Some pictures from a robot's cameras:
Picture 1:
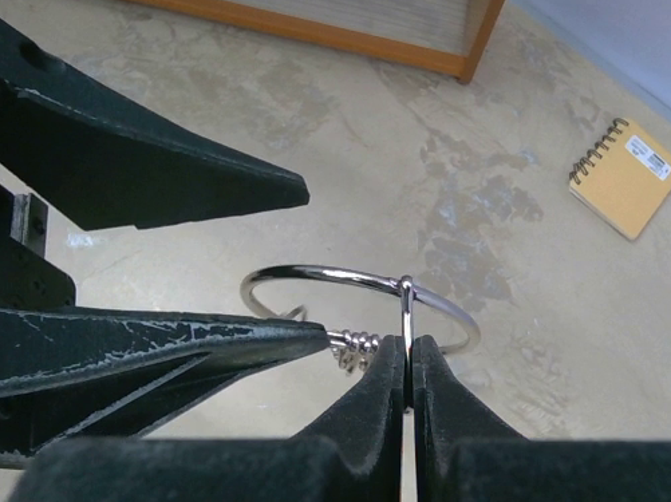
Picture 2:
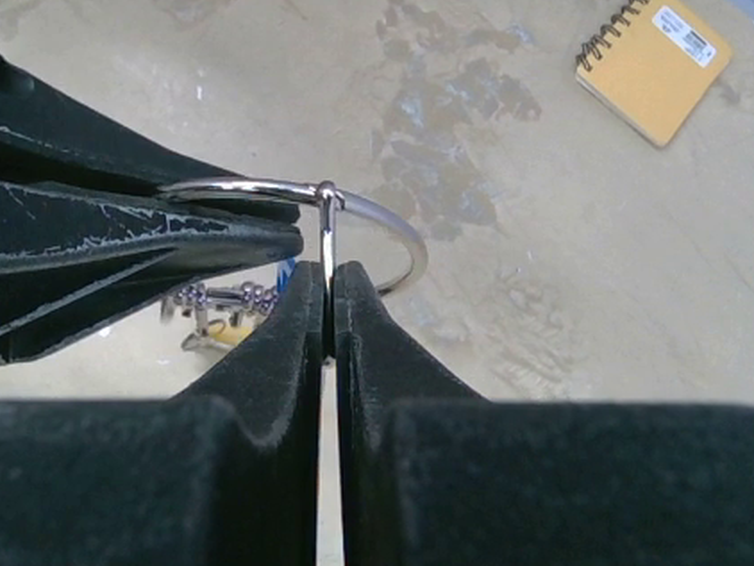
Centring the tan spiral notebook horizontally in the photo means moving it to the left.
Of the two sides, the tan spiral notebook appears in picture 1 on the right.
